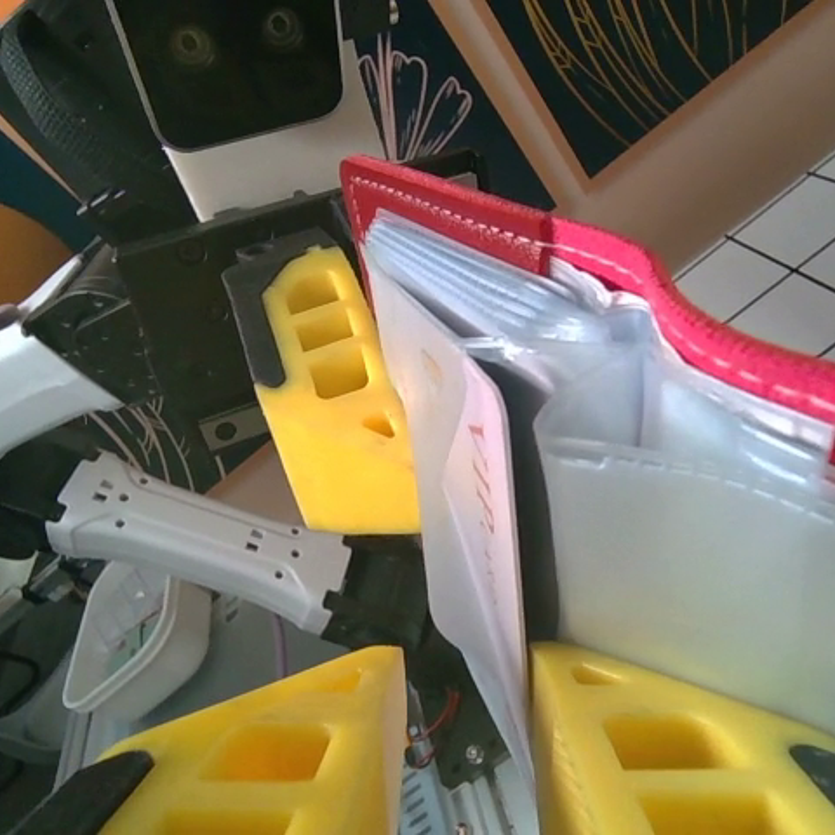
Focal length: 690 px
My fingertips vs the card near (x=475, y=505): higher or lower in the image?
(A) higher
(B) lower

B

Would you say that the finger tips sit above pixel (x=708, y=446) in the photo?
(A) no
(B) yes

A

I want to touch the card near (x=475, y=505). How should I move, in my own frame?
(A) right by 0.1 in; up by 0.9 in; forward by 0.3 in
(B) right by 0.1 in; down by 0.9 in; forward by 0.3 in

A

